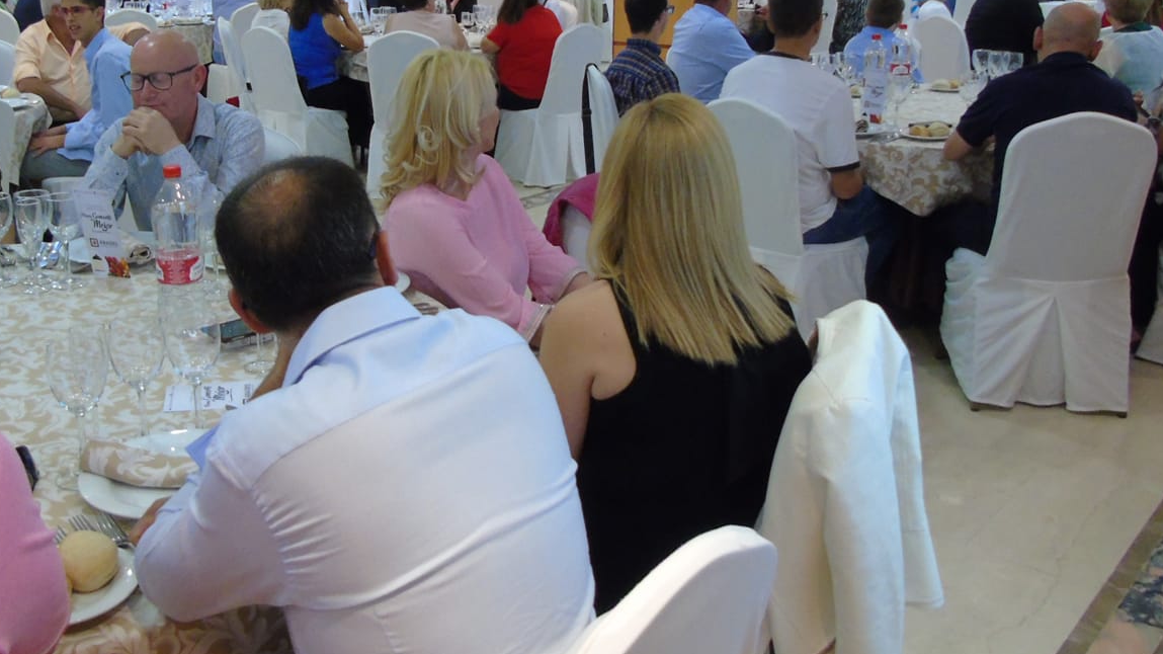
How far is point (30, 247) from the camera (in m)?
2.516
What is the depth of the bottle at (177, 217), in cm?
217.7
